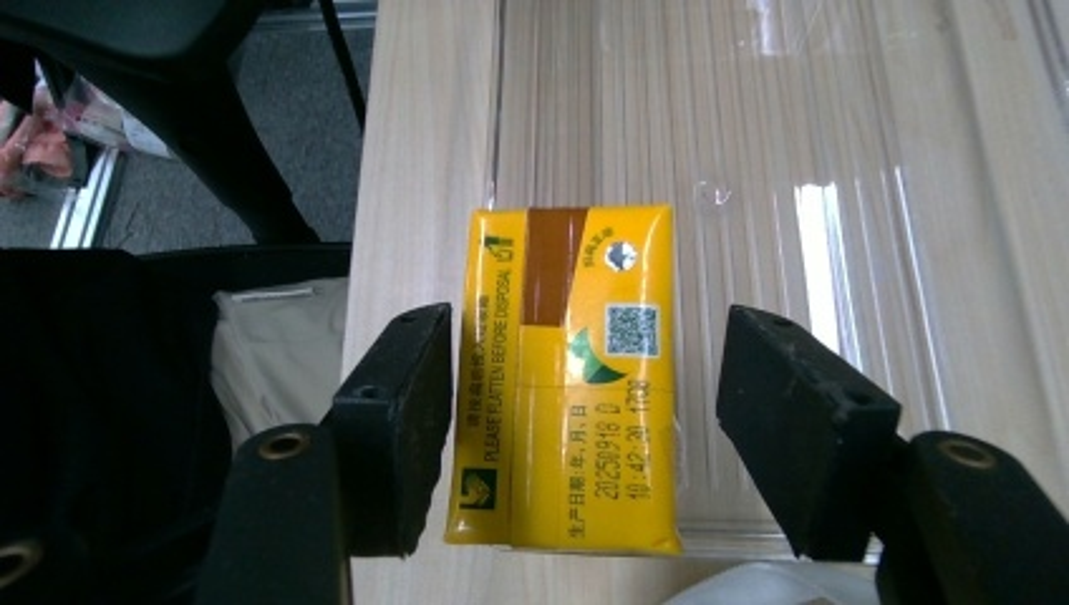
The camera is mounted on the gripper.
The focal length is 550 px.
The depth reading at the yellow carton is 95 mm.
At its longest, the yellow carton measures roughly 61 mm.
